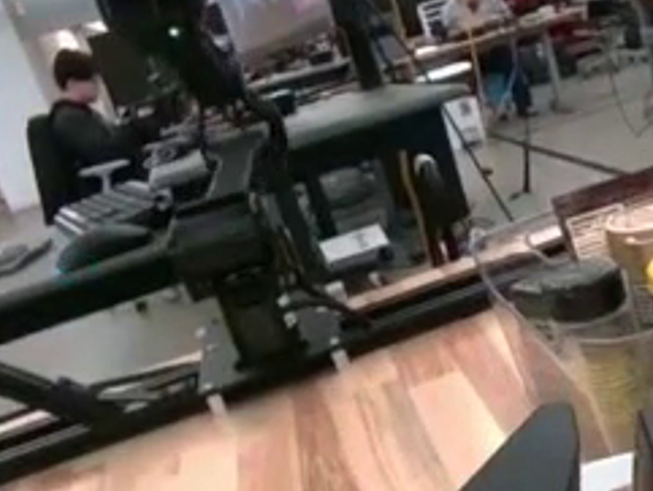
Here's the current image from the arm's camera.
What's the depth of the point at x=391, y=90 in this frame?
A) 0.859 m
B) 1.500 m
B
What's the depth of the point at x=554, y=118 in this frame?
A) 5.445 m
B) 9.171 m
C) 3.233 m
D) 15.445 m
A
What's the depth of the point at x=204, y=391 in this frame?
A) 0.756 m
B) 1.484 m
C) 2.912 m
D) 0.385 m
A
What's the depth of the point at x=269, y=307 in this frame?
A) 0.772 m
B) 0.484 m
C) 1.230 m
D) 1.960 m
A
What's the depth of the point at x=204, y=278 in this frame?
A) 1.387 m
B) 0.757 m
B
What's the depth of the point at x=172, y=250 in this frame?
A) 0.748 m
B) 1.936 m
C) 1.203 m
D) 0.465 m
A
